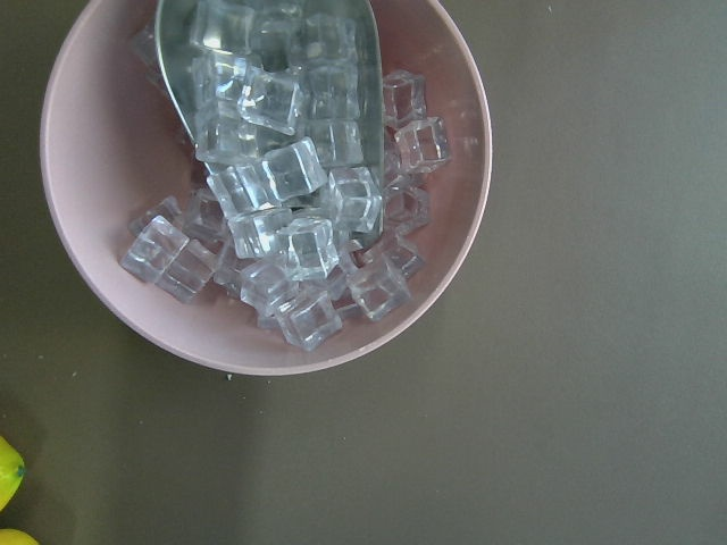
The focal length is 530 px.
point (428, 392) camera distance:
34.1 centimetres
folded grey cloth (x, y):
not in the image
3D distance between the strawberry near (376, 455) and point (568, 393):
no strawberry in this image
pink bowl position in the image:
(103, 261)
